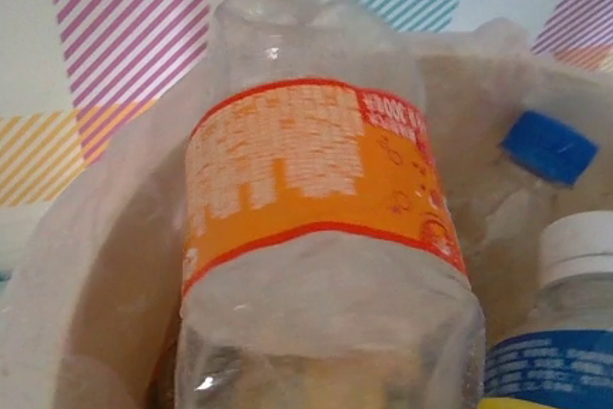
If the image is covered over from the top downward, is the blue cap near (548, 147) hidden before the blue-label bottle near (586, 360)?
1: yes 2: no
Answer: 1
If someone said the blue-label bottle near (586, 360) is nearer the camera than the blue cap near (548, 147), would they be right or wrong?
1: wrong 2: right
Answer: 2
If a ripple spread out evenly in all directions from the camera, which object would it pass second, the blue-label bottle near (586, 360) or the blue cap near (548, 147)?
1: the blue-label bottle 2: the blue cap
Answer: 2
